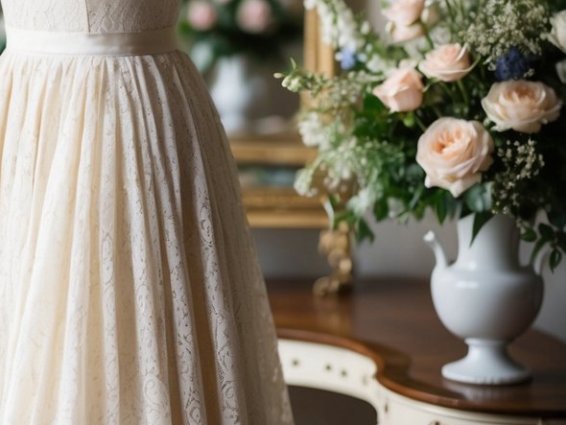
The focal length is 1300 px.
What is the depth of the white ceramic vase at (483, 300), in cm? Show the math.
Opposite edges: (470, 216), (492, 385)
Actual size: about 29.5 cm
Size in the image = sqrt((492 - 470)^2 + (385 - 216)^2) = 170 px
Distance from the camera = focal length * actual size / size in the image = 1300 * 29.5 / 170 = 225.6 cm
